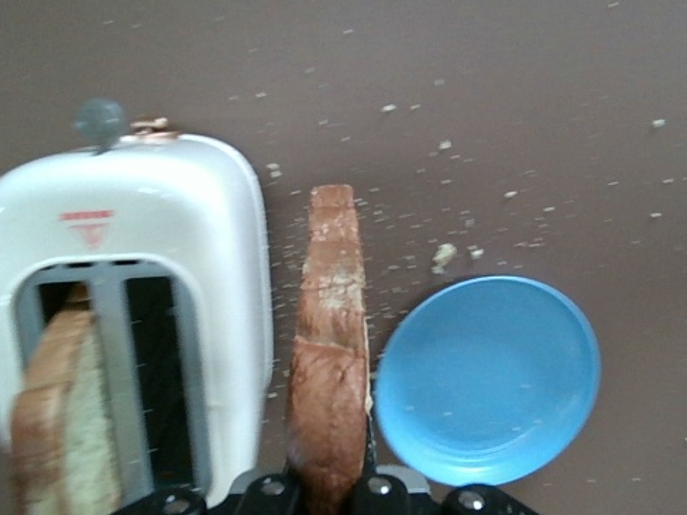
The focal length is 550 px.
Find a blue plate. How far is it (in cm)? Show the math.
Location: (488, 373)
Endpoints: (377, 381), (598, 381)
Apparent span = 598 - 377 = 221 px
True span ≈ 19.5 cm
Distance from the camera = focal length × true span / apparent span = 550 × 19.5 / 221 = 48.5 cm
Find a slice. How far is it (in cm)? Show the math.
Location: (329, 401)
Endpoints: (291, 374), (367, 374)
Apparent span = 367 - 291 = 76 px
True span ≈ 1.8 cm
Distance from the camera = focal length × true span / apparent span = 550 × 1.8 / 76 = 13.0 cm
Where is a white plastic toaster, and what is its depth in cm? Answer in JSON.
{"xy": [150, 217], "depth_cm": 26.1}
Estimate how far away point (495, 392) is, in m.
0.489
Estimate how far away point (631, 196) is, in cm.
47.0
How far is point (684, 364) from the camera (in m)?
0.516
